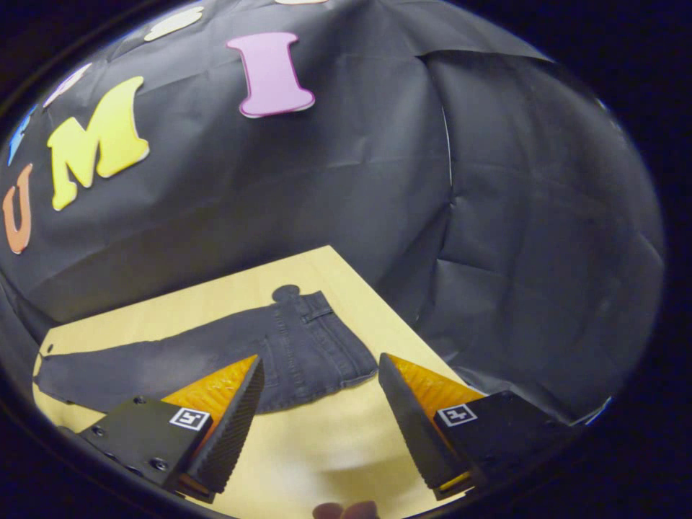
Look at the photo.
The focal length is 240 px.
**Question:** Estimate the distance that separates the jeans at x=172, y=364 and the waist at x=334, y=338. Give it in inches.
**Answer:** 9.6 inches

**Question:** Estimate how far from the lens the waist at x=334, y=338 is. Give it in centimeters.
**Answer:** 26.5 centimeters

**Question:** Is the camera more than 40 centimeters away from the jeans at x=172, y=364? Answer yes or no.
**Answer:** No

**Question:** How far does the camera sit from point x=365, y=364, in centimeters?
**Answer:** 22.5 centimeters

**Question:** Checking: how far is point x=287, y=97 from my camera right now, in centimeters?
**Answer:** 37.4 centimeters

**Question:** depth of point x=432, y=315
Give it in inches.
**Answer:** 33.7 inches

